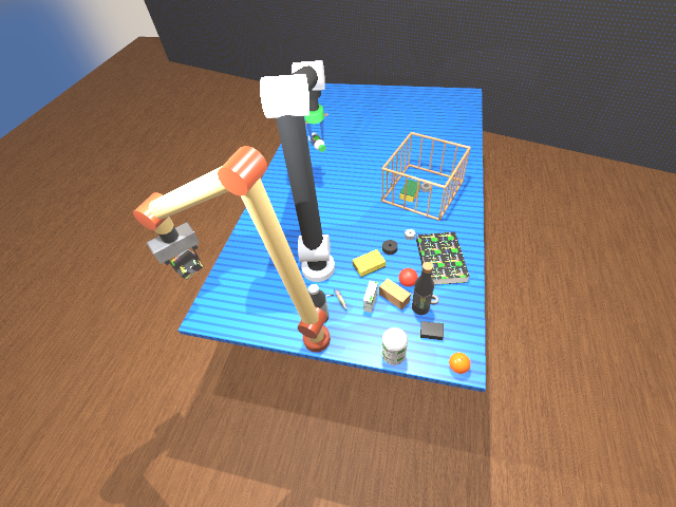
1. The sponge @ x=369, y=263 is how far from the camera? [feet]
That's 4.5 feet.
2. Taking depth into account, what's the distance between the book @ x=443, y=257 and the block @ x=394, y=294? [feet]
I'd say 0.8 feet.
3. Which is further off, the box @ x=432, y=331 or point x=76, y=361?
Point x=76, y=361 lies farther out.
4. Estimate the distance between the camera and point x=97, y=345. [feet]
7.4 feet or so.
5. So which is further, point x=392, y=244 or point x=489, y=280?
Point x=489, y=280, I'd say.
6. i need the depth for point x=492, y=265
[feet]
Close to 7.9 feet.
7. I'd like the distance from the camera to the block @ x=394, y=294. [feet]
It's roughly 4.1 feet from the lens.
